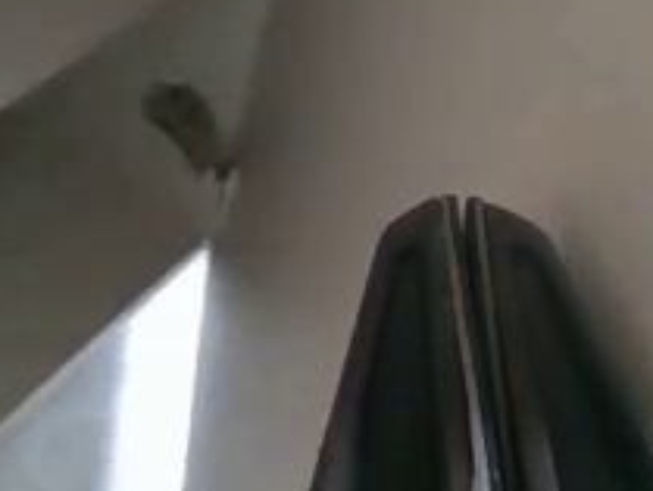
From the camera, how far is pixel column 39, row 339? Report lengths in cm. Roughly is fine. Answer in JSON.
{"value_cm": 64}
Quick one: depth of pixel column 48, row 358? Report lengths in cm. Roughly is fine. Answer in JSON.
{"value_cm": 64}
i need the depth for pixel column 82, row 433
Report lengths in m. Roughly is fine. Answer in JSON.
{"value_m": 0.75}
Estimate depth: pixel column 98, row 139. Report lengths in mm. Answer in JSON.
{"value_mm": 704}
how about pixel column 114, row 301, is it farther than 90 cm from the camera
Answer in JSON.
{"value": false}
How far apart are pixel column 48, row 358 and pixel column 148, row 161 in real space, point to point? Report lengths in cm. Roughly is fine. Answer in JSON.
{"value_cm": 15}
